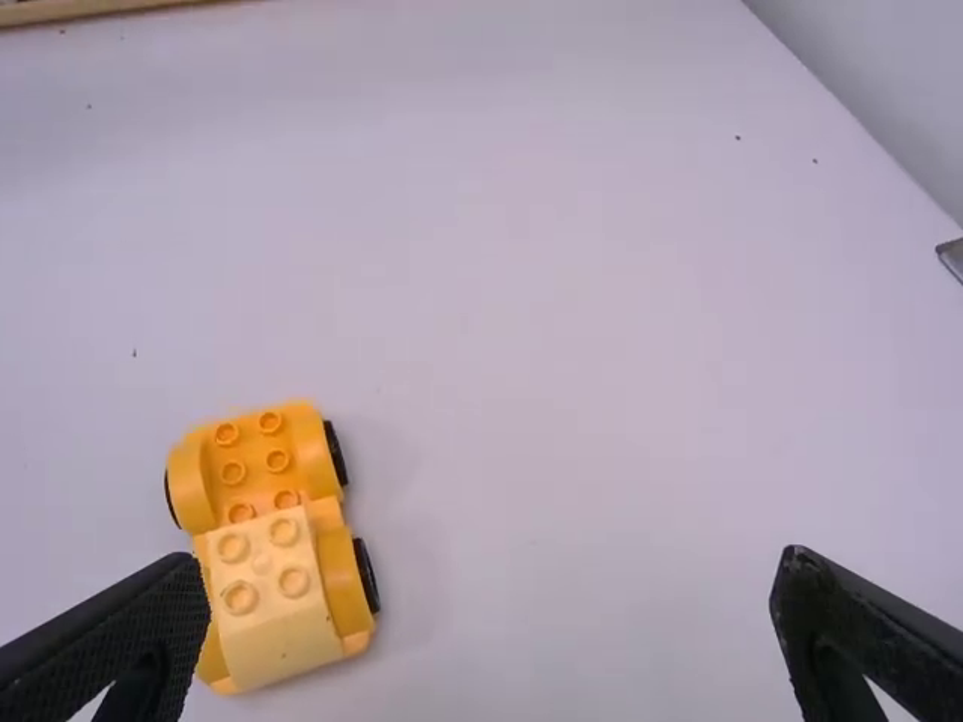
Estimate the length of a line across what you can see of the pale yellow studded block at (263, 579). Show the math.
Actual span ≈ 4.9 cm
Endpoints: (248, 520), (289, 676)
Apparent span = √((289 − 248)² + (676 − 520)²) = 161 px
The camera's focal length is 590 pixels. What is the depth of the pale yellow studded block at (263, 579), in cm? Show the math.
Depth = focal length × actual span ÷ apparent span = 590 × 4.9 ÷ 161 = 18.0 cm
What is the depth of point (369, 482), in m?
0.238
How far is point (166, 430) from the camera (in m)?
0.241
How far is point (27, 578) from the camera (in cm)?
21.1
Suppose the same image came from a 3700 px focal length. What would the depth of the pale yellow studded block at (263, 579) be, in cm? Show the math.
Depth = focal length × actual span ÷ apparent span = 3700 × 4.9 ÷ 161 = 112.6 cm
